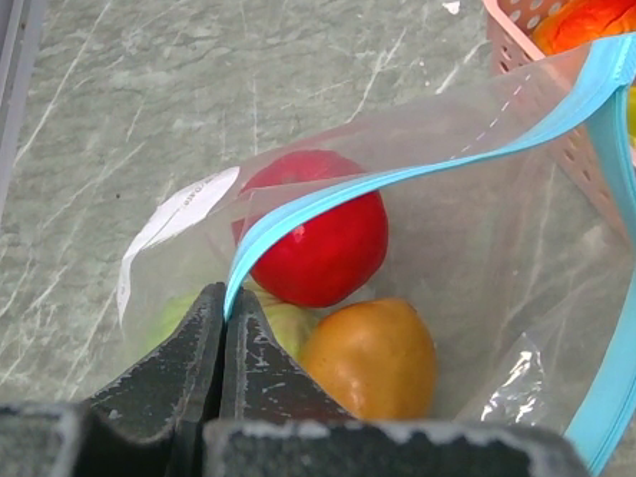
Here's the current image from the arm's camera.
**Estimate the distance that separates the red fruit at <321, 238> and the orange fruit at <377, 360>. In m, please.**
0.062 m.

**Is the point at <532, 258> further away from the camera than the red fruit at <321, 238>?**
Yes.

**What's the depth of the orange fruit at <377, 360> in this frame, in m?**
0.252 m.

**Can you estimate how far the point at <612, 317> is from the point at <532, 258>, in m?**
0.051 m.

**Please report the distance between the lens and the point at <88, 281>. In m, please.**
0.403 m.

**camera to the point at <229, 49> distance pls
In m, please.**
0.447 m.

**Estimate the distance between the camera and the point at <612, 317>. In m, please.**
0.348 m.

